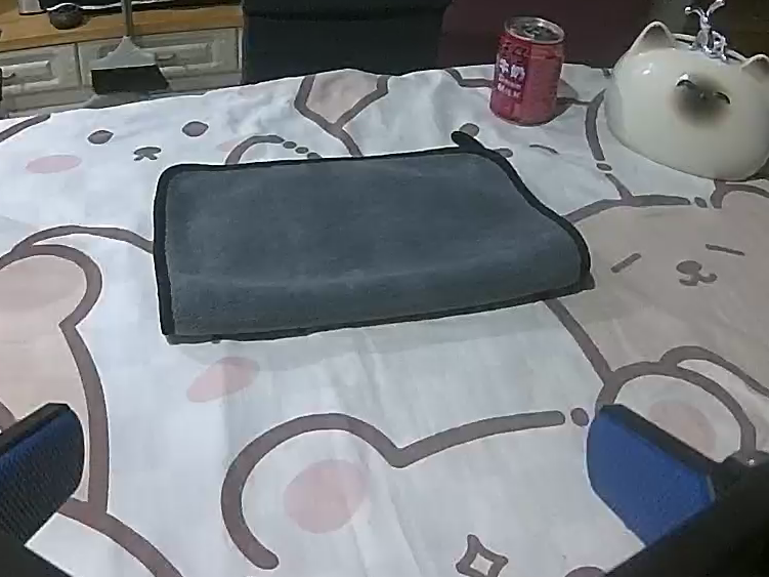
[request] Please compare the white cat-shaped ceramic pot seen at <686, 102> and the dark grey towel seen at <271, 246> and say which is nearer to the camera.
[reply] the dark grey towel
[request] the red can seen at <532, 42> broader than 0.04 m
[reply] yes
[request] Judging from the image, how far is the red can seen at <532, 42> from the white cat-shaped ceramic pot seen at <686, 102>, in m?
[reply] 0.15 m
